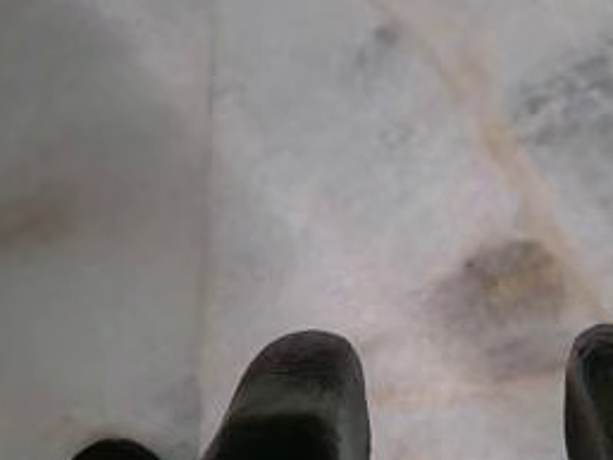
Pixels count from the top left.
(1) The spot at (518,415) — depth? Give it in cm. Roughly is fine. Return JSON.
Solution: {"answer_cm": 65}
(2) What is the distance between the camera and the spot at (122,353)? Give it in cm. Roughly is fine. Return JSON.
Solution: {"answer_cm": 67}
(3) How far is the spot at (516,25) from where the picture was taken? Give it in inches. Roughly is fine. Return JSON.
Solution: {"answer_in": 27}
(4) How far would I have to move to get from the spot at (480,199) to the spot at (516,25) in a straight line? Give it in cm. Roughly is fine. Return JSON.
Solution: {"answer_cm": 13}
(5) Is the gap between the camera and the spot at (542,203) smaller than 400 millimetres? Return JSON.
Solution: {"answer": false}
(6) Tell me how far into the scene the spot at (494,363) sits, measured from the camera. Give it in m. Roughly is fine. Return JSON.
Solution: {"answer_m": 0.66}
